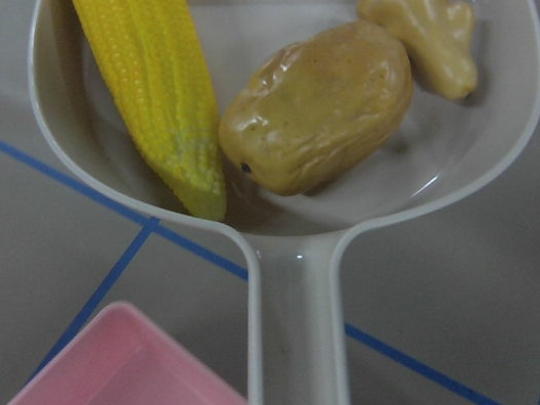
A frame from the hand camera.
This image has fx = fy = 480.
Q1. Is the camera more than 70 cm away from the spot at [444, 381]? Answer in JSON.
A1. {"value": false}

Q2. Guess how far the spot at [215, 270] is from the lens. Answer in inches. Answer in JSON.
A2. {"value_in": 17.8}

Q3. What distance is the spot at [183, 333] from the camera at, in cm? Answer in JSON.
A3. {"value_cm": 42.2}

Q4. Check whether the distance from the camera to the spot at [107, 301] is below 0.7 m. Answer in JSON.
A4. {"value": true}

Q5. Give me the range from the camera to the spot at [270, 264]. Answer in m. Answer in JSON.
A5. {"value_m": 0.146}

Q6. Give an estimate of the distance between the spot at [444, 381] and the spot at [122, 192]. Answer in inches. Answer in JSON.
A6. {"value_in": 14.0}

